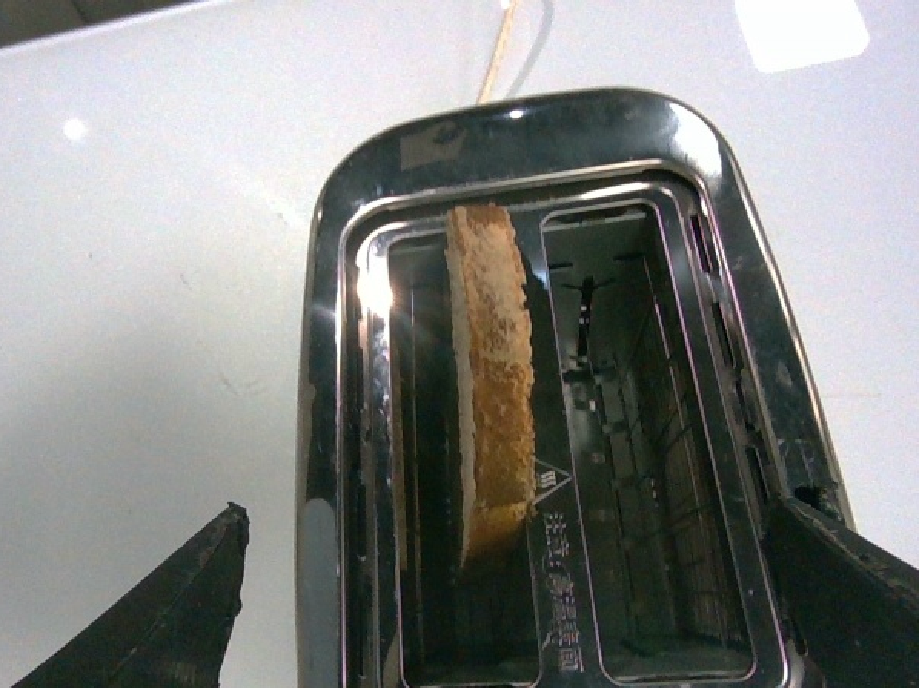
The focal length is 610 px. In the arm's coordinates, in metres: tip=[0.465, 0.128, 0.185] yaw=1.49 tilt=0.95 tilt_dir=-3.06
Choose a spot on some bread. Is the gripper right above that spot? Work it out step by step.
Bread: pixel (492, 416)
Where the gripper would land: (516, 568)
Error right in the image: about -0.001 m
Error up in the image: about 0.031 m
Image right, in the arm's axes = (cos(yaw), sin(yaw)) = (cos(1.49), sin(1.49)) = (0.081, 0.997)
Image up, in the arm's axes = (-sin(yaw), cos(yaw)) = (-0.997, 0.081)
Move = error right * image right + error up * image up = -0.001 * (0.081, 0.997) + 0.031 * (-0.997, 0.081) = (-0.031, 0.002) m
Target = tip + move = (0.465, 0.128) + (-0.031, 0.002) = (0.434, 0.130) m
Length of the move = sqrt((-0.031)^2 + 0.002^2) = 0.031 m
Lined up (within 0.02 m)? 0.031 >= 0.02, so no
